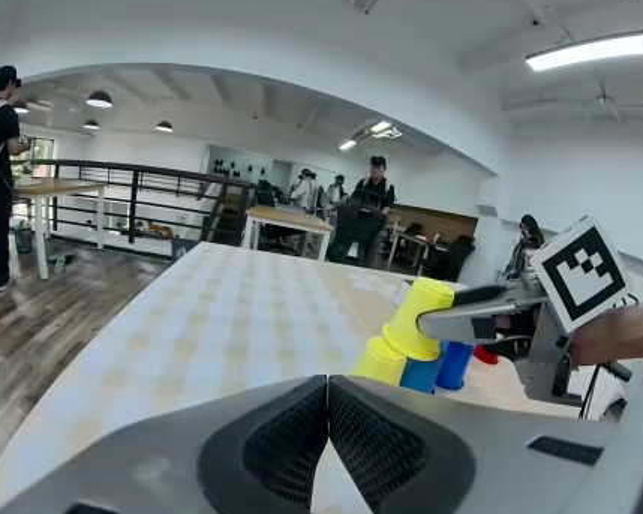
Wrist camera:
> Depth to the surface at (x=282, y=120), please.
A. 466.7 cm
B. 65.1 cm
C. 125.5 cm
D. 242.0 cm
A
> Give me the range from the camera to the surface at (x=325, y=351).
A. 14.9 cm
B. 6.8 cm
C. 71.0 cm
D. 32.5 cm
D
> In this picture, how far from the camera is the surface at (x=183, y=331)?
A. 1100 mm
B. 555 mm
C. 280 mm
C
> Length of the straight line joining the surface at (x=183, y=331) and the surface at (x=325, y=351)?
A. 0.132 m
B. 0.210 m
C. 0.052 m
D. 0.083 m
B
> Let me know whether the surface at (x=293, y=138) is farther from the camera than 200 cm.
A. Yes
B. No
A
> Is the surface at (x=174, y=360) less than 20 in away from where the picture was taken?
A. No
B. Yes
B
